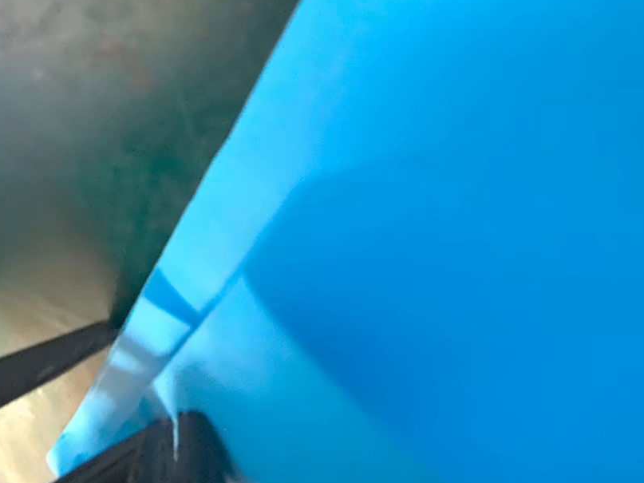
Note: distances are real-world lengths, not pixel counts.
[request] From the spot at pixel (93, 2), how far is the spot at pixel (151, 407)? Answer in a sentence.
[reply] Measured point to point, the spot at pixel (93, 2) and the spot at pixel (151, 407) are 3.1 in apart.
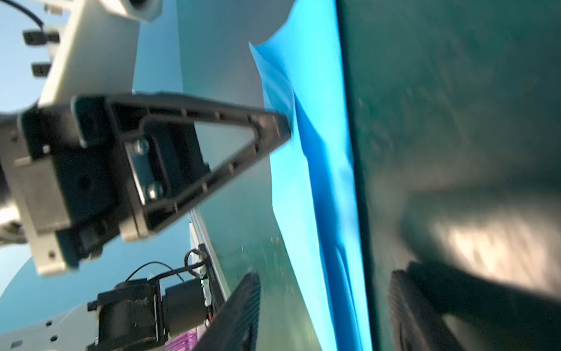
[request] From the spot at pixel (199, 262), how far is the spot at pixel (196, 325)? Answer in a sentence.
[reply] Measured point to point, the spot at pixel (199, 262) and the spot at pixel (196, 325) are 3.1 in apart.
